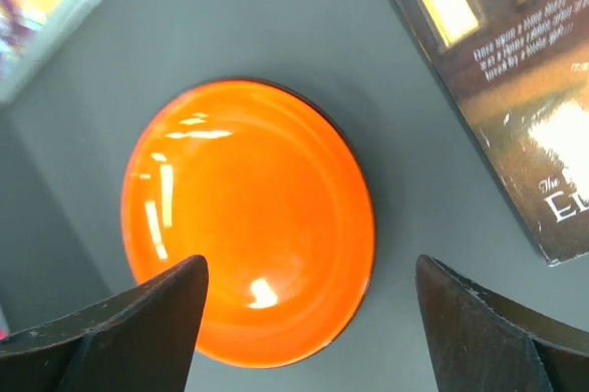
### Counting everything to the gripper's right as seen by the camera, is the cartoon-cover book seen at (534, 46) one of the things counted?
Yes

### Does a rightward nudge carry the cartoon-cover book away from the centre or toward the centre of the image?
Away from the centre

